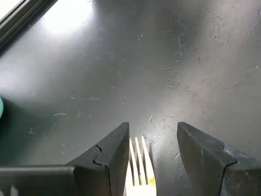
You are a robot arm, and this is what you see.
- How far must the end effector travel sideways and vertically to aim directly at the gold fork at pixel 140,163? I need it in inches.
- Left 0.3 in / down 2.3 in.
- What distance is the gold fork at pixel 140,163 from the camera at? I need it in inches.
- Around 6.6 in.
